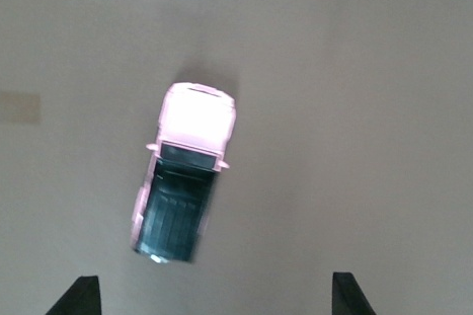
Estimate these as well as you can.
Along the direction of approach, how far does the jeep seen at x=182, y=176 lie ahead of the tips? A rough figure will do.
11 cm.
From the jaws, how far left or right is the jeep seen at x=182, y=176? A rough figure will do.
3 cm left.
